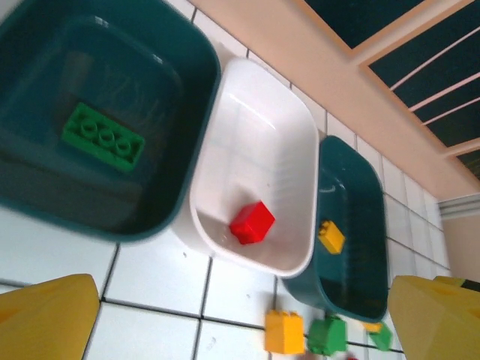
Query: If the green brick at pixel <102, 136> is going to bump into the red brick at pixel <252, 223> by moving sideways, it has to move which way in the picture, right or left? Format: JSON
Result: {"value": "right"}
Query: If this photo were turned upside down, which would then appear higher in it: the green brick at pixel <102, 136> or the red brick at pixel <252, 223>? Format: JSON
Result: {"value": "the red brick"}
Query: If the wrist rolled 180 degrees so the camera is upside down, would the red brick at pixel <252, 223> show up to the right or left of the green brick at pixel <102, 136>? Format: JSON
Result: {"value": "left"}
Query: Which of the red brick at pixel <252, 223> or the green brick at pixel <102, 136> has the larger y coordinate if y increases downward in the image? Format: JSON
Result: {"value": "the red brick"}
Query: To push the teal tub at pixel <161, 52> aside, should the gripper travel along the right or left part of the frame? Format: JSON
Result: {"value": "left"}
